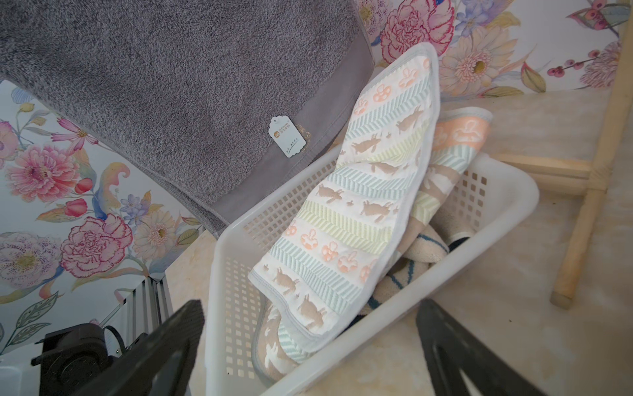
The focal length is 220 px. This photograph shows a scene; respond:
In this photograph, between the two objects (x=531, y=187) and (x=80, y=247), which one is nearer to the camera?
(x=531, y=187)

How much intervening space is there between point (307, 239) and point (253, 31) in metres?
0.30

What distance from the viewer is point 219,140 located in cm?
35.9

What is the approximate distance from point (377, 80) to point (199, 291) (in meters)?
0.52

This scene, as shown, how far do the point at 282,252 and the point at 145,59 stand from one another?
296 mm

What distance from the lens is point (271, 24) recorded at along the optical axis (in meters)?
0.34

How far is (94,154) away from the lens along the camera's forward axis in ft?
1.78

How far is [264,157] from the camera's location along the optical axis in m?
0.41

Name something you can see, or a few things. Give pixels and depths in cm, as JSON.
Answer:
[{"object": "white basket", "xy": [219, 274], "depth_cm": 31.8}, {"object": "grey towel", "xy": [171, 68], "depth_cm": 29.8}, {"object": "striped towel", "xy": [359, 191], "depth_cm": 29.1}]

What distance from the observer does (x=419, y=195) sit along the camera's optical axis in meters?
0.22

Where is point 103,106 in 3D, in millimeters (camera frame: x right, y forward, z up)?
(-258, 277, 97)

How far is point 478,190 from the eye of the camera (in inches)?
9.27

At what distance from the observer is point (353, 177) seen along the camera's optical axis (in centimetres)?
30.5

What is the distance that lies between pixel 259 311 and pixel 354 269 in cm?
17.5

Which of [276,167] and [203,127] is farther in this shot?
[276,167]

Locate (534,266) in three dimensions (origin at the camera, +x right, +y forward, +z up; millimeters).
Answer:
(238, 233, -75)

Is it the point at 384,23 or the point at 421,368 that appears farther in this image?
the point at 384,23

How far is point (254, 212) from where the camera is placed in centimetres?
38.5
